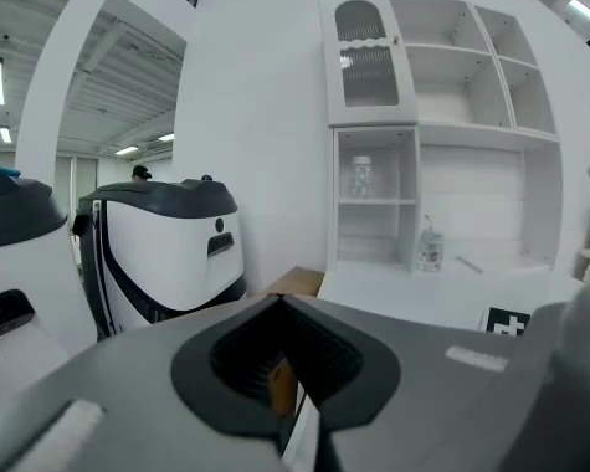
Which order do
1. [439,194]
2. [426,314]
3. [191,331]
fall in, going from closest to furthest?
[191,331] < [426,314] < [439,194]

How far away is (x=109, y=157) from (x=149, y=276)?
596.6 centimetres

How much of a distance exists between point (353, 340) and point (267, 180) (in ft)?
2.949

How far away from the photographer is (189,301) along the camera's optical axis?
51.0cm

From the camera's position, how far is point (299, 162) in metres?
0.826

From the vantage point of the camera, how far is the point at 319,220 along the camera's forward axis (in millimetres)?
854

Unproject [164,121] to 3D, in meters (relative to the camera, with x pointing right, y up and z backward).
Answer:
(-2.308, 1.990, -2.462)

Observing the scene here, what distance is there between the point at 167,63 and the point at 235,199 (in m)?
1.998

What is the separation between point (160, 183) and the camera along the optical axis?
46.9 cm

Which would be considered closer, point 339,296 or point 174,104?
point 339,296

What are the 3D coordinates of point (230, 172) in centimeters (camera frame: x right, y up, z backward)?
(-35.8, 35.2, -95.6)

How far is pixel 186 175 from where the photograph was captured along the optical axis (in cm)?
106.3

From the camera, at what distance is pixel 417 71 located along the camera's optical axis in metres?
0.534

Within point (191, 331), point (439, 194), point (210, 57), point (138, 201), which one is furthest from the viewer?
point (210, 57)

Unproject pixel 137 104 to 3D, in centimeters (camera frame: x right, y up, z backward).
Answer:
(-245.7, 198.3, -188.5)

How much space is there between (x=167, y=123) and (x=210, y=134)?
2.692 m

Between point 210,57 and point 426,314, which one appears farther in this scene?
point 210,57

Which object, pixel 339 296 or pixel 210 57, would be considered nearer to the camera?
pixel 339 296

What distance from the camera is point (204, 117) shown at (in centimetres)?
93.9

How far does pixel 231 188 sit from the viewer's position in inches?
38.34

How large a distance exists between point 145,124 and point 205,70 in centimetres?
302.1

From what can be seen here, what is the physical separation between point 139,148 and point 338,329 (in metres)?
5.303

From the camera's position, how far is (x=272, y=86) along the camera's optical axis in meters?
0.776
